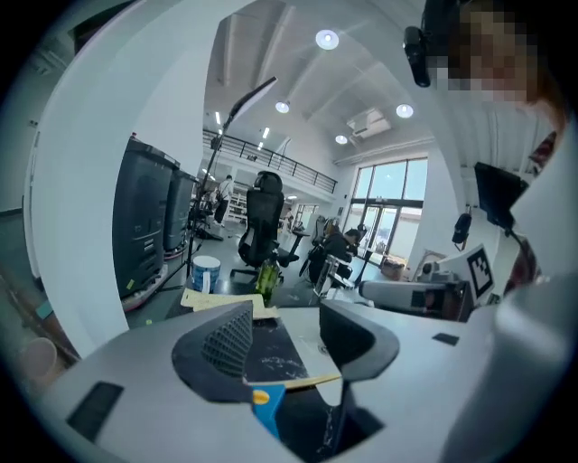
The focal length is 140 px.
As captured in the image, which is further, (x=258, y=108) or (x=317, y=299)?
(x=258, y=108)

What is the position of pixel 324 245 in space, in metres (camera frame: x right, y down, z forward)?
(0.480, 0.168, 1.736)

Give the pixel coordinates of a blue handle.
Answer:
(266, 407)

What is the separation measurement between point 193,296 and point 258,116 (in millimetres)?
7190

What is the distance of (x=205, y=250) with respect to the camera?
6.359 feet

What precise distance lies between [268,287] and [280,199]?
0.757 m

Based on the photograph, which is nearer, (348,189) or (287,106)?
(287,106)

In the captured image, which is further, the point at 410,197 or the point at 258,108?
the point at 258,108

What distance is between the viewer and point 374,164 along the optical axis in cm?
473.5

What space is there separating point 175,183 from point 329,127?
6.469 metres

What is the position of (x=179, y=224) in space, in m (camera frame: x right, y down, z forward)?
(-1.283, -0.095, 1.365)

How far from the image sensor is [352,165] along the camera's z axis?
5690 millimetres

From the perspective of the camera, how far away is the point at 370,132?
13.093 feet

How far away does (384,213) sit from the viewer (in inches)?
178.58

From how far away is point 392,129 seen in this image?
11.530 feet

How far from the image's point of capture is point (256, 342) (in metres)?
0.239

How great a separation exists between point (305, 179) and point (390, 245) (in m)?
4.512

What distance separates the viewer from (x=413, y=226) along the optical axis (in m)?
3.485
